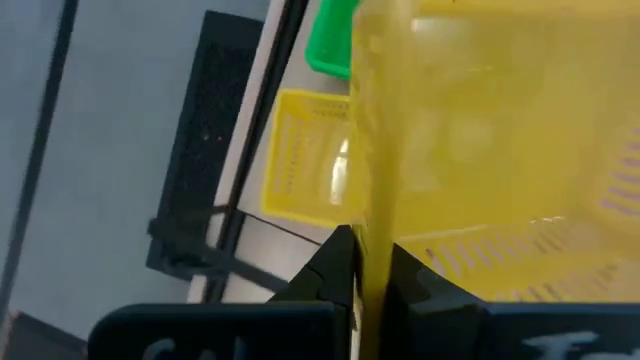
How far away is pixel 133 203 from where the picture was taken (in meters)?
1.400

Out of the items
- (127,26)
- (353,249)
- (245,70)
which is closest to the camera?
(353,249)

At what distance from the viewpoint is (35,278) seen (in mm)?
1506

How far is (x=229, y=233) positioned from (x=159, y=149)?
115.6 centimetres

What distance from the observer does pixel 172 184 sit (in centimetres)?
72.6

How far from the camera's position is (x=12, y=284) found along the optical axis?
153.0 cm

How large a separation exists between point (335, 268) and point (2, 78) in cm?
216.7

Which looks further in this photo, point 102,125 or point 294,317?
point 102,125

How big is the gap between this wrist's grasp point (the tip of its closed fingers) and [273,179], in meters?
0.197

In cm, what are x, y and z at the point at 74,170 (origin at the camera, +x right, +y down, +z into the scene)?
(-113.1, -5.8, 145.6)

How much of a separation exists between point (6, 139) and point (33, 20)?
0.571 meters

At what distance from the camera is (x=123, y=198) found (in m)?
1.410

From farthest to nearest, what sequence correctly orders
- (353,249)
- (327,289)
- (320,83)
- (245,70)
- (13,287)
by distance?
(13,287) > (245,70) > (320,83) > (353,249) > (327,289)

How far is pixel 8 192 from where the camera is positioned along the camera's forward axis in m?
1.528

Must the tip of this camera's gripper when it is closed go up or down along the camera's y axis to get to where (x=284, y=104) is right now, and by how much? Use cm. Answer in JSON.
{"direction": "up", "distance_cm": 9.0}

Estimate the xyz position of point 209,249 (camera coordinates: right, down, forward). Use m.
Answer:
(-0.138, 0.080, 0.393)

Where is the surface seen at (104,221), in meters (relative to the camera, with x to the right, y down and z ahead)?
(-0.975, 0.170, 1.431)

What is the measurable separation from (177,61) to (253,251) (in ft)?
4.064

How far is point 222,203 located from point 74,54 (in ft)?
5.160

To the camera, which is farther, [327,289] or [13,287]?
[13,287]

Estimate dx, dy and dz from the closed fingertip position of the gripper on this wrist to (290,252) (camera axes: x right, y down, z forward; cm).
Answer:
(-5.0, 6.5, 28.5)

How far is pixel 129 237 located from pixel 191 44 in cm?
87.1

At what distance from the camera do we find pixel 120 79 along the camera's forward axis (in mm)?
1405

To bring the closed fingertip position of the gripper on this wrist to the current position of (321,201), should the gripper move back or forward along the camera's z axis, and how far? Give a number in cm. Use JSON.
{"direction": "forward", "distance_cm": 19.6}

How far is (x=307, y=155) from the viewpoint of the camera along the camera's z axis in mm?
311

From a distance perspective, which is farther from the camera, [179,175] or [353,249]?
[179,175]

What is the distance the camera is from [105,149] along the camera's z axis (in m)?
1.424
